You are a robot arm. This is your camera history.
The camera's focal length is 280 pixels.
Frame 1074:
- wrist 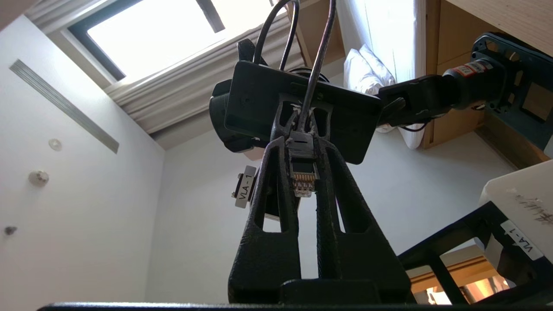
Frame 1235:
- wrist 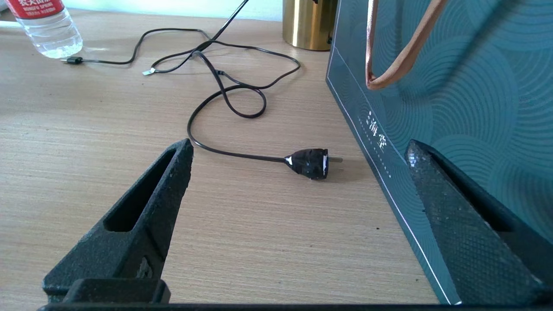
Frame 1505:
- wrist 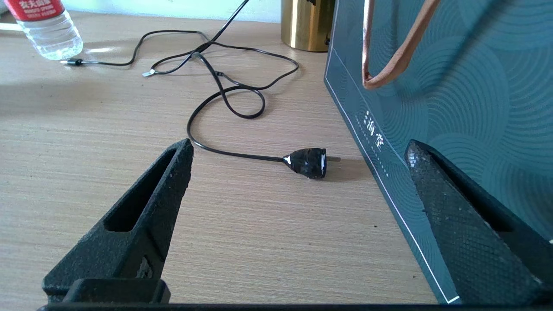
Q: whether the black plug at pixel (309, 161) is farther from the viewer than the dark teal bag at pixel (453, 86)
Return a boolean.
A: true
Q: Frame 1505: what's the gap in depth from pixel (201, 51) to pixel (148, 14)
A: about 0.4 ft
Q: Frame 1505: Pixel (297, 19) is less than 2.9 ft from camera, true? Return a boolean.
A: true
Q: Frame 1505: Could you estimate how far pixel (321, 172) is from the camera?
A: about 0.9 ft
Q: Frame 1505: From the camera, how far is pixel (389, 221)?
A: about 0.8 ft
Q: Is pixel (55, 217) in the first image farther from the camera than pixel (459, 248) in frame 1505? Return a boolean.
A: true
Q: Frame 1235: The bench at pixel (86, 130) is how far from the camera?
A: about 1.1 ft
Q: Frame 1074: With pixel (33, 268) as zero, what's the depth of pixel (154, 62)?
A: about 3.4 ft
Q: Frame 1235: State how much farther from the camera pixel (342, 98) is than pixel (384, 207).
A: about 0.3 ft
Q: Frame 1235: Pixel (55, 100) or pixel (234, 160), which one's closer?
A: pixel (234, 160)
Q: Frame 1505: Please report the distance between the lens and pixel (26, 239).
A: about 0.8 ft
